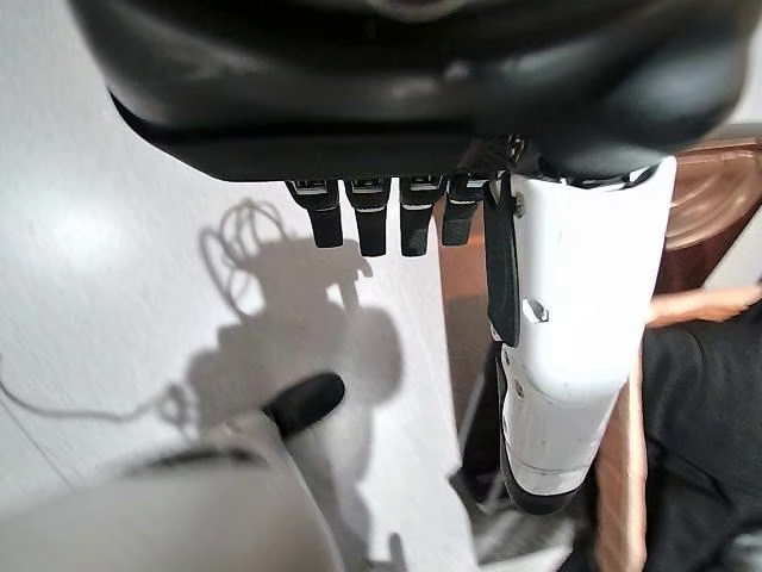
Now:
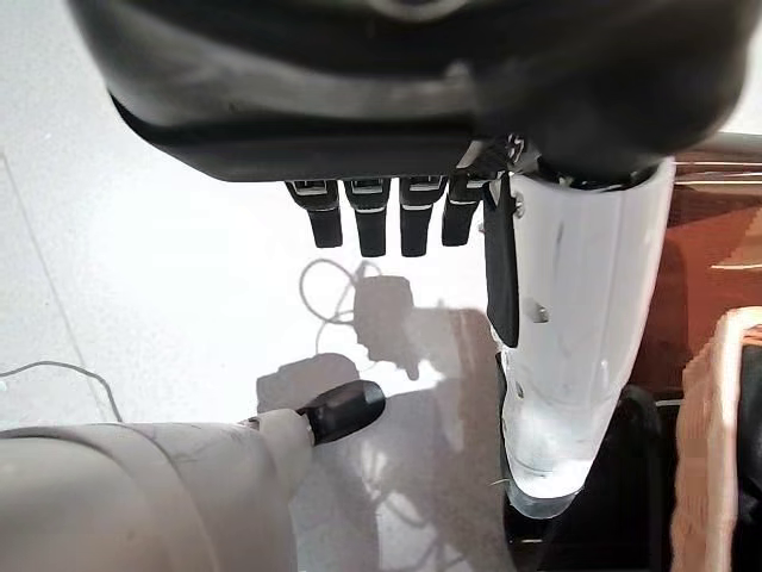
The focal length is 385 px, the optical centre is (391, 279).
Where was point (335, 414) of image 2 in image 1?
[298, 409]
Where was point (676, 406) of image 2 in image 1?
hidden
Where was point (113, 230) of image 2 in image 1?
[19, 249]
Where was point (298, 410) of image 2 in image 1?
[263, 409]
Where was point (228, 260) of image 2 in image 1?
[160, 267]
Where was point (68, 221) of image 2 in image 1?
out of view
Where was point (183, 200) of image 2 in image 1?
[97, 207]
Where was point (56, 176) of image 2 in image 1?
out of view
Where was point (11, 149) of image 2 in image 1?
out of view
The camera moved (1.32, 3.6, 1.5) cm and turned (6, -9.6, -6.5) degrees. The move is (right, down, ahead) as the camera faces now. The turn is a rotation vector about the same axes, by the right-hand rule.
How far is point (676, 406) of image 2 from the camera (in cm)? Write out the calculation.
Same point in image 1: hidden, so can't triangulate
Depth ≈ 21.9 cm
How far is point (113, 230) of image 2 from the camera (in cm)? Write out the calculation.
Same point in image 1: (19, 249)
Lens distortion: small
Corrected for the turn = (19, 249) rotated by (-6, 9.6, 6.5) degrees = (132, 258)
Disparity in y = 258 − 230 = 28 px
Pixels from centre = 258 − 279 = -21 px
Depth = (focal length × move down − pixels from centre × move ahead) / disparity = (385 × 3.6 − (-21) × 1.5) / 28 = (1386 − (-31.5)) / 28 = 1417.5 / 28 = 50.6 cm
